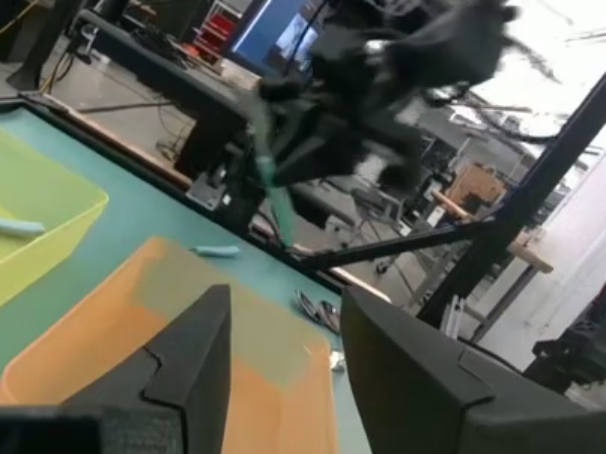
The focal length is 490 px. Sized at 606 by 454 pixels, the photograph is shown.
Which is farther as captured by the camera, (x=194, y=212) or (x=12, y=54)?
(x=12, y=54)

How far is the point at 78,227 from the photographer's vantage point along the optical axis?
1.336 ft

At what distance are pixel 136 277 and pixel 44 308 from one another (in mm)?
82

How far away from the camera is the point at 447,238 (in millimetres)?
786

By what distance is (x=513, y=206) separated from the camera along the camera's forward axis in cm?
76.2

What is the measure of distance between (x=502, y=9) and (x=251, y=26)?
0.64 m

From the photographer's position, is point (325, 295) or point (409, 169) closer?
point (409, 169)

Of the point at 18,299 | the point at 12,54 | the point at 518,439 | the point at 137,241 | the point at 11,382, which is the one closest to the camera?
the point at 518,439

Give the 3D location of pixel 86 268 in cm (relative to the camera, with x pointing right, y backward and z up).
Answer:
(-21.3, -45.7, -4.1)

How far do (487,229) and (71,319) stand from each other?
647mm

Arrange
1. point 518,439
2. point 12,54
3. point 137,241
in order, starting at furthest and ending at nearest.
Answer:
point 12,54, point 137,241, point 518,439

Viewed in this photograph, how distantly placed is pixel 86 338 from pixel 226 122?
661mm

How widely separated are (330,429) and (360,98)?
25.6 cm

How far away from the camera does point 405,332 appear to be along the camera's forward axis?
0.08m

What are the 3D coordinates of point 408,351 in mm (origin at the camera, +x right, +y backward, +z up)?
(16, -76, -19)

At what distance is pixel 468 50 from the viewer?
0.40 meters

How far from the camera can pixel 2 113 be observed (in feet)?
2.15

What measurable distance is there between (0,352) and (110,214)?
0.995ft

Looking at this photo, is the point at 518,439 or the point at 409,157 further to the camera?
the point at 409,157

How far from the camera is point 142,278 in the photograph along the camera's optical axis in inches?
16.93

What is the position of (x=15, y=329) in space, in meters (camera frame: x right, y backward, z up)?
(-0.210, -0.334, -0.076)

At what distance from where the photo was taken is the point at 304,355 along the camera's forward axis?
44.9 cm

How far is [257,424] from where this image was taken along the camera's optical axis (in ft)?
1.32
